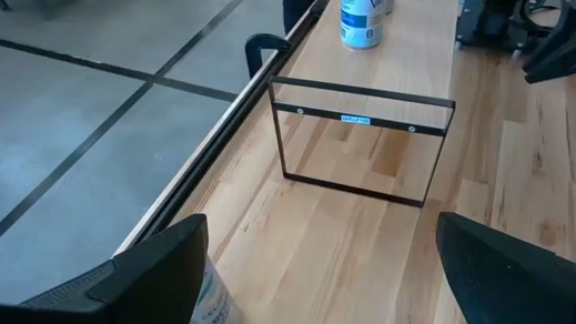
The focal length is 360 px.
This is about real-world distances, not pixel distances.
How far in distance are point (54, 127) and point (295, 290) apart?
83.83 inches

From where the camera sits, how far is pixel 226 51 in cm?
240.0

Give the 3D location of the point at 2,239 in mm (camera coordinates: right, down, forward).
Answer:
(-1255, 340, 1568)

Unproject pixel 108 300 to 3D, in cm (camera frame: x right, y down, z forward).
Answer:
(-3.0, 2.3, 6.0)

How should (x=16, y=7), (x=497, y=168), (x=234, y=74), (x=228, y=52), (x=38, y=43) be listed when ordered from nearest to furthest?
1. (x=497, y=168)
2. (x=234, y=74)
3. (x=228, y=52)
4. (x=38, y=43)
5. (x=16, y=7)

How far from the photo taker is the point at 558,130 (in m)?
0.549

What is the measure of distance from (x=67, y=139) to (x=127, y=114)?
0.337 metres

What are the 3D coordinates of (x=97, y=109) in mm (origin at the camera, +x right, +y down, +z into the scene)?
(-1124, -310, 2122)

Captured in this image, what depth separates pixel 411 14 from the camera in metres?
0.531

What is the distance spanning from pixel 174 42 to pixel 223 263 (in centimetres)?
240.2

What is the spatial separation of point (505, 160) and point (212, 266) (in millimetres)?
450

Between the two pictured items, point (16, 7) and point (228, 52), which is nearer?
point (228, 52)

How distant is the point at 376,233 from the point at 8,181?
79.47 inches

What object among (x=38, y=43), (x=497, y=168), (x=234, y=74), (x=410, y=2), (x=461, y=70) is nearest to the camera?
(x=497, y=168)

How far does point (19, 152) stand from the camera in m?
1.932

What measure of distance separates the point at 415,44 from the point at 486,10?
0.293 m

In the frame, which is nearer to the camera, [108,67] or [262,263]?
[262,263]

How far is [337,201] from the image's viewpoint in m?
0.505

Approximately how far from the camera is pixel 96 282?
0.066m

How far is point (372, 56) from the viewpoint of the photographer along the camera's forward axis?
0.474m

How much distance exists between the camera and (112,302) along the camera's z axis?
6.1cm

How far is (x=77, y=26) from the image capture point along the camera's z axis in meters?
2.841

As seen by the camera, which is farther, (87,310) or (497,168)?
(497,168)
